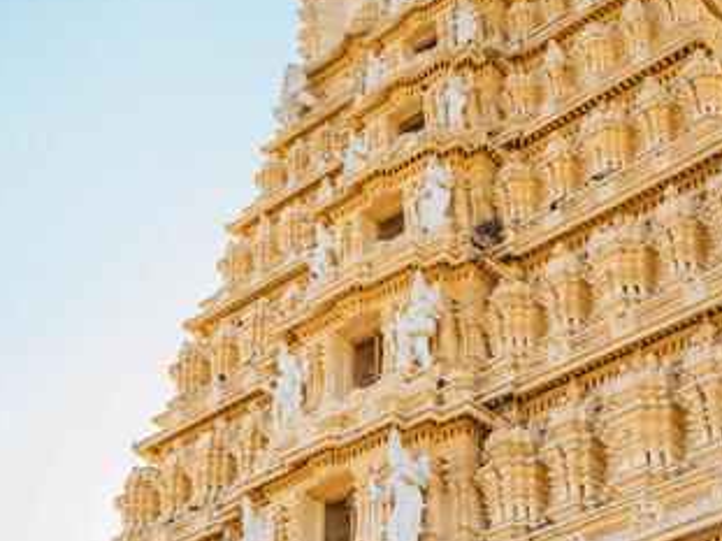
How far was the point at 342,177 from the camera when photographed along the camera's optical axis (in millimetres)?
23487

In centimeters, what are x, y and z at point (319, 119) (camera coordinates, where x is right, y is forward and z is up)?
(-83, 2758, 297)

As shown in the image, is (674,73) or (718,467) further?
(674,73)

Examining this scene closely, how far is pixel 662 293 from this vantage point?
1793cm

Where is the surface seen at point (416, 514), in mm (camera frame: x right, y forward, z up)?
(719, 17646, -3137)

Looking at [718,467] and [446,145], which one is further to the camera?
[446,145]

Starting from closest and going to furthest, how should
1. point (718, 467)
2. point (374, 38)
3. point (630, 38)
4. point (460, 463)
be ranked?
point (718, 467) < point (460, 463) < point (630, 38) < point (374, 38)

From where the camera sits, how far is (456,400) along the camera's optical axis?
18572mm

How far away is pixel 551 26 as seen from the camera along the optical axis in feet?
76.6

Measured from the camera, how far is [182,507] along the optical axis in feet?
79.2

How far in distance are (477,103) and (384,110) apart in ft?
6.49

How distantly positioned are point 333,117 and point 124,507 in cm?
860

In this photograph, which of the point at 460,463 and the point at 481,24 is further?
the point at 481,24

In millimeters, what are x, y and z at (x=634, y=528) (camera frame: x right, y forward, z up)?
(3136, 15712, -2948)

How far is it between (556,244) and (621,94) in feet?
9.55

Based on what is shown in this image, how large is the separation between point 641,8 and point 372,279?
20.4ft

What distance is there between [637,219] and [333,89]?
10.4 metres

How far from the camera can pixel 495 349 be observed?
19.6 m

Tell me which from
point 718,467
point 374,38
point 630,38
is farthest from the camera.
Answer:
point 374,38

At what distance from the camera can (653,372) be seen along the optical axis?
17101mm

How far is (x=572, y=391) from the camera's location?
18.0m

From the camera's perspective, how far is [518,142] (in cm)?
2241

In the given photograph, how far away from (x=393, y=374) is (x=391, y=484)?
6.26 ft
